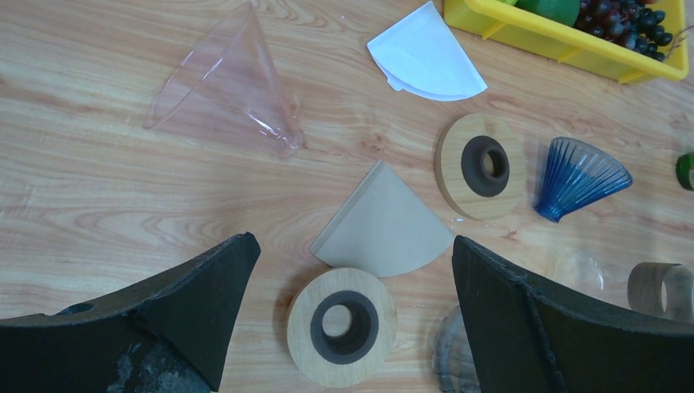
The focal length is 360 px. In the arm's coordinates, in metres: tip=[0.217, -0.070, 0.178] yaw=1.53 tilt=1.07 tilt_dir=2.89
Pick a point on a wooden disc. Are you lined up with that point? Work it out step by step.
Wooden disc: at (483, 208)
Spot straight below the gripper: (279, 244)
Gap right in the image ≈ 0.218 m
Gap up in the image ≈ 0.043 m
Image right, in the arm's axes = (cos(yaw), sin(yaw)) = (cos(1.53), sin(1.53)) = (0.041, 0.999)
Image up, in the arm's axes = (-sin(yaw), cos(yaw)) = (-0.999, 0.041)
Move = gap right × image right + gap up × image up = 0.218 × (0.041, 0.999) + 0.043 × (-0.999, 0.041) = (-0.034, 0.220) m
Goal = tip + move = (0.217, -0.070) + (-0.034, 0.220) = (0.183, 0.150) m
Distance to move = √((-0.034)² + 0.220²) = 0.223 m
Lined up (within 0.02 m)? 0.223 ≥ 0.02, so no
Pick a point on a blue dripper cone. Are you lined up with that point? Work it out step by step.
Blue dripper cone: at (586, 175)
Spot straight below the gripper: (279, 244)
Gap right in the image ≈ 0.320 m
Gap up in the image ≈ 0.079 m
Image right, in the arm's axes = (cos(yaw), sin(yaw)) = (cos(1.53), sin(1.53)) = (0.041, 0.999)
Image up, in the arm's axes = (-sin(yaw), cos(yaw)) = (-0.999, 0.041)
Move = gap right × image right + gap up × image up = 0.320 × (0.041, 0.999) + 0.079 × (-0.999, 0.041) = (-0.066, 0.323) m
Goal = tip + move = (0.217, -0.070) + (-0.066, 0.323) = (0.151, 0.253) m
Distance to move = √((-0.066)² + 0.323²) = 0.330 m
Lined up (within 0.02 m)? 0.330 ≥ 0.02, so no
